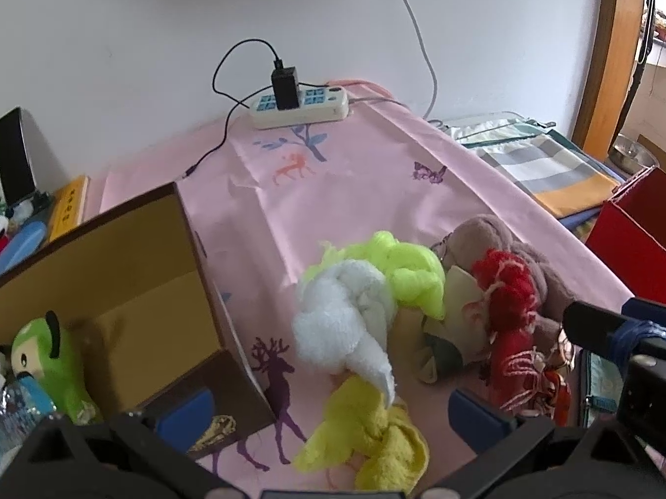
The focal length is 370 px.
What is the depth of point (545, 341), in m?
0.244
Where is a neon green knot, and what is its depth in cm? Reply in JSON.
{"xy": [401, 270], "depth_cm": 26.8}
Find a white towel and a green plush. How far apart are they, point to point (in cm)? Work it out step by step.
White towel: pixel (342, 319), depth: about 25.3 cm
Green plush: pixel (46, 359), depth: about 23.5 cm
Difference across the image: about 25.0 cm
Depth difference = 25.3 - 23.5 = 1.8 cm
Total distance = sqrt(difference across the image^2 + depth difference^2) = sqrt(25.0^2 + 1.8^2) = 25.1 cm
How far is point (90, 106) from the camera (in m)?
0.457
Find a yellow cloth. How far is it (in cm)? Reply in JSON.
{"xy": [367, 438], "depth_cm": 22.6}
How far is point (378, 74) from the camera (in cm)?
67.0
